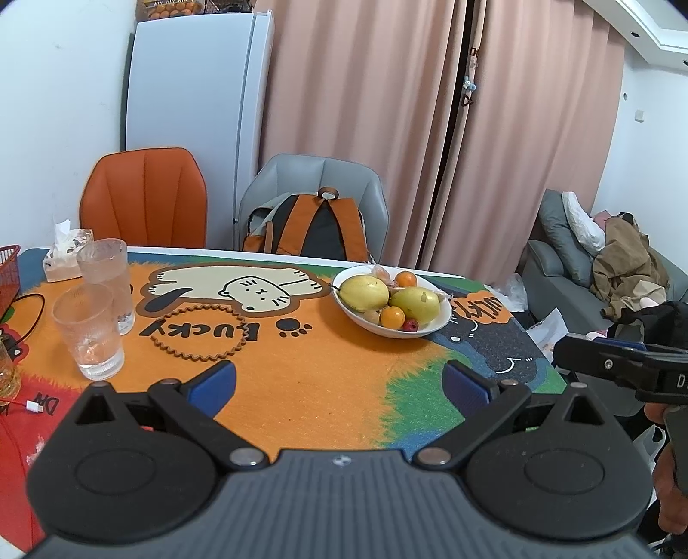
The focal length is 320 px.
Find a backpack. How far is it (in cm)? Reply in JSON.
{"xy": [314, 225], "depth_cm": 90.7}
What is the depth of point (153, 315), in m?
0.43
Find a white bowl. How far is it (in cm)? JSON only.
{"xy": [445, 309], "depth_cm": 52.3}
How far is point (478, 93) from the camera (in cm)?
141.3
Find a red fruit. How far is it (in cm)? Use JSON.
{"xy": [409, 325], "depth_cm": 48.2}
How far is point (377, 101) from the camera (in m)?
1.44
